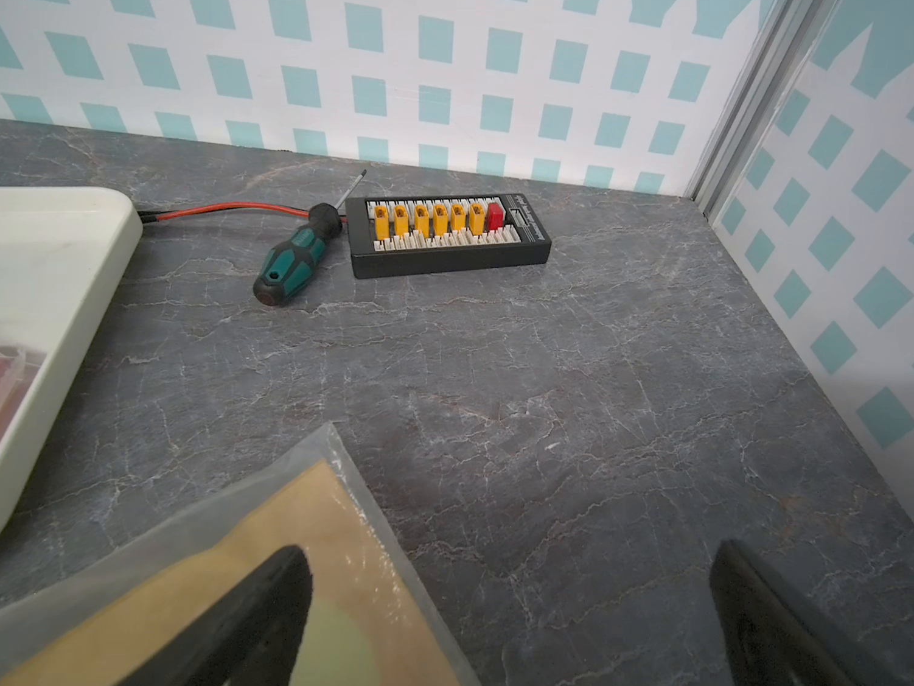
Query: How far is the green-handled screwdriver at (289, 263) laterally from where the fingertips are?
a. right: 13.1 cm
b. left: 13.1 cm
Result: b.
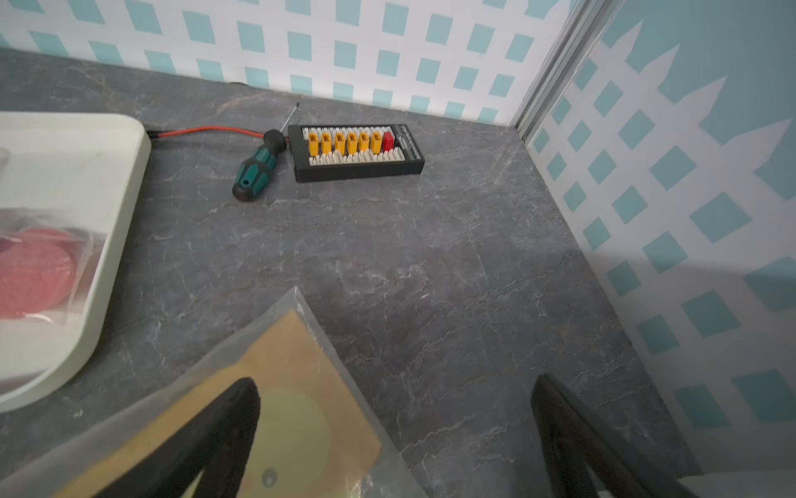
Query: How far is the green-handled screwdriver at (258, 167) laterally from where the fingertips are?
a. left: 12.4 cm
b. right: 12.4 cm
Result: a.
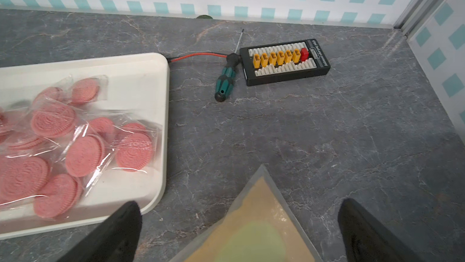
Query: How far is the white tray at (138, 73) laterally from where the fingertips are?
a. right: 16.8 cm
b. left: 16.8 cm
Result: b.
